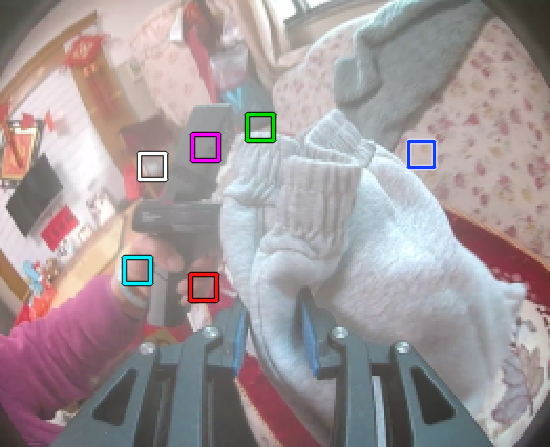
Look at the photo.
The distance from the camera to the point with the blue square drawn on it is 13.8 inches.
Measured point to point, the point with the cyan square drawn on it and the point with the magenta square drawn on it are 5.4 inches apart.
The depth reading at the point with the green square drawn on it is 40.6 inches.
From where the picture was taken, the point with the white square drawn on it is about 48.3 inches away.
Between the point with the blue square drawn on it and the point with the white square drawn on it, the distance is 57.7 inches.
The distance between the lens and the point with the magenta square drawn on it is 6.0 inches.
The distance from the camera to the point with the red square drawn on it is 7.5 inches.
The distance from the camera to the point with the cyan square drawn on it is 7.1 inches.
